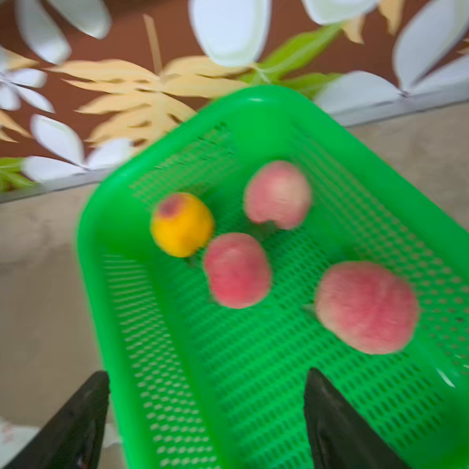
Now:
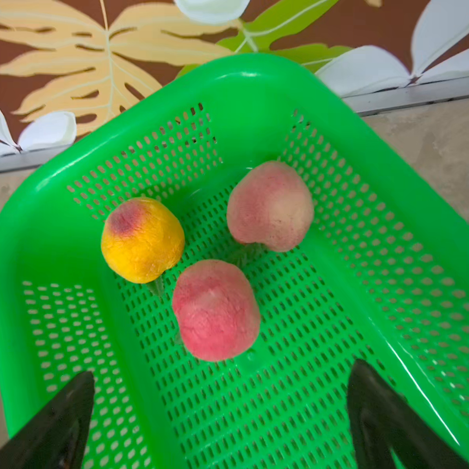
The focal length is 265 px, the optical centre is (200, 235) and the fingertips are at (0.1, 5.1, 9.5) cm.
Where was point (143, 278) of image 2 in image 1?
[182, 252]
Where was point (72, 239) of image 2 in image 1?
[130, 225]
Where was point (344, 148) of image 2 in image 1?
[331, 149]
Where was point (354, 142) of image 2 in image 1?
[338, 144]
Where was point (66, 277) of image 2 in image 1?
[126, 253]
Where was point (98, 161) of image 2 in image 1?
[149, 167]
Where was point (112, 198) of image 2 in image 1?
[160, 195]
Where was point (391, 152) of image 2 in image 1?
[366, 149]
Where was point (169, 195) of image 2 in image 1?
[202, 192]
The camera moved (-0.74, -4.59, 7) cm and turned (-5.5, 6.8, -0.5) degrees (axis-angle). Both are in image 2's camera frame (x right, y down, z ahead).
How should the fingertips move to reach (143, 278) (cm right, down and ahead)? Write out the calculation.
Same point in image 1: (182, 252)
Lens distortion: small
Without the rotation = (182, 252) rotated by (5.5, -6.8, 0.5) degrees = (150, 226)
Shift in y = 226 - 278 = -52 px
Pixels from centre = 226 - 235 = -9 px
Depth = (focal length * move down - pixels from centre * move ahead) / shift = (265 * (-4.59) - (-9) * 7) / (-52) = (-1216.35 - (-63)) / (-52) = -1153.35 / (-52) = 22.2 cm
Right of the camera ~ -4.8 cm
Down from the camera ~ 3.4 cm
From the fingertips = (right, down, depth) - fingertips = (-4.8, 3.4, 22.2) - (0.1, 5.1, 9.5) = (-4.9, -1.7, 12.7) cm
Between the fingers? no
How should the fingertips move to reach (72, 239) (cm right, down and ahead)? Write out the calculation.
Same point in image 1: (130, 225)
Lens distortion: small
Without the rotation = (130, 225) rotated by (5.5, -6.8, 0.5) degrees = (95, 198)
Shift in y = 198 - 239 = -41 px
Pixels from centre = 198 - 235 = -37 px
Depth = (focal length * move down - pixels from centre * move ahead) / shift = (265 * (-4.59) - (-37) * 7) / (-41) = (-1216.35 - (-259)) / (-41) = -957.35 / (-41) = 23.4 cm
Right of the camera = (x - centre x) * depth / focal length = (72 - 200) * 23.4 / 265 = -11.3 cm
Down from the camera = (y - centre y) * depth / focal length = (239 - 235) * 23.4 / 265 = 0.4 cm
From the fingertips = (right, down, depth) - fingertips = (-11.3, 0.4, 23.4) - (0.1, 5.1, 9.5) = (-11.4, -4.7, 13.9) cm
Between the fingers? no
